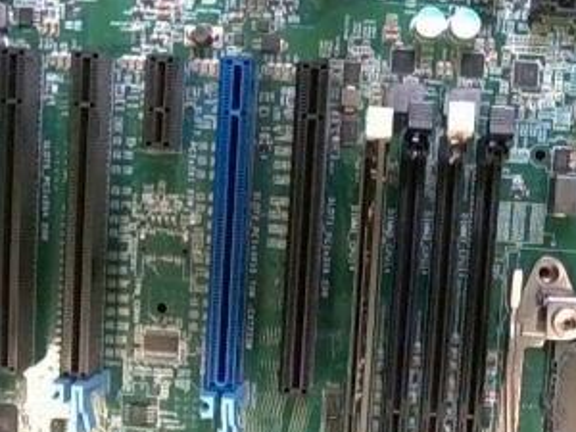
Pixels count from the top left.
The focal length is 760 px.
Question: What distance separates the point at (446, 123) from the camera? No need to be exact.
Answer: 20 cm.

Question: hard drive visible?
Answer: Nope.

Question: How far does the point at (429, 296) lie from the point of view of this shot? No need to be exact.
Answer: 21 cm.

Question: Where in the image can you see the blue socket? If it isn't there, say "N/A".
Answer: (229, 223)

